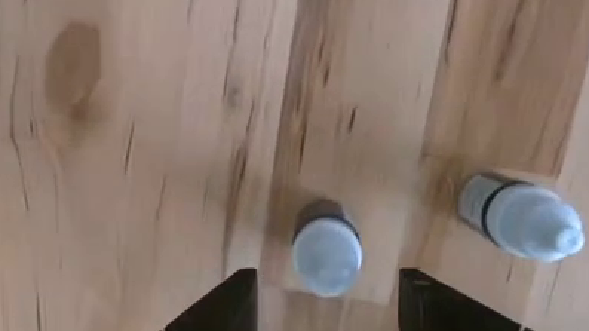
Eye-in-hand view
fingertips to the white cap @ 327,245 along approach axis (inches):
0.4
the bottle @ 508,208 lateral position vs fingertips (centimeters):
4.6 right
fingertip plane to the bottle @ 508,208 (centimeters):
1.6
